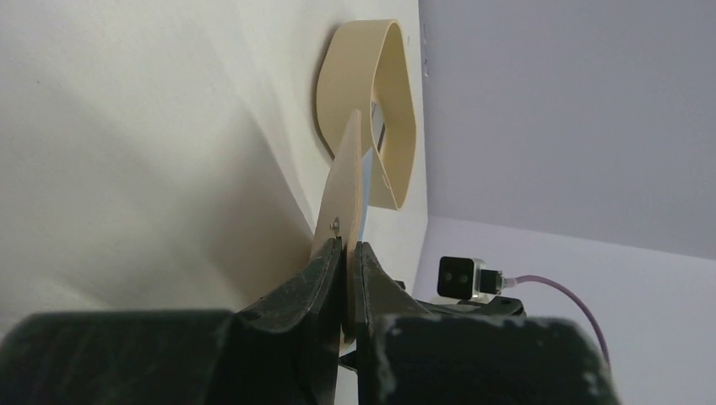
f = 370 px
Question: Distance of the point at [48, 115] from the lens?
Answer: In camera coordinates, the point at [48, 115] has a depth of 10.1 cm.

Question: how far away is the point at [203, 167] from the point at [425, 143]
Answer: Measured point to point, the point at [425, 143] and the point at [203, 167] are 67.0 cm apart.

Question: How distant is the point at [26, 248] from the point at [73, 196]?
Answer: The straight-line distance between the point at [73, 196] and the point at [26, 248] is 1.9 cm.

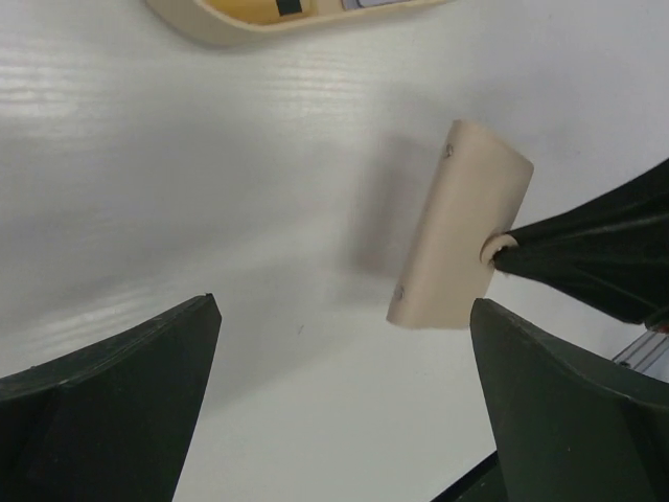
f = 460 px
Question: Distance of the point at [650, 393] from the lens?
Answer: In camera coordinates, the point at [650, 393] has a depth of 6.9 cm.

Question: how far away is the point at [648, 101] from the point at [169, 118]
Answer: Measured point to point, the point at [169, 118] and the point at [648, 101] are 52.3 cm apart.

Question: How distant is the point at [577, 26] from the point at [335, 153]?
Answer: The straight-line distance between the point at [335, 153] and the point at [577, 26] is 27.5 cm.

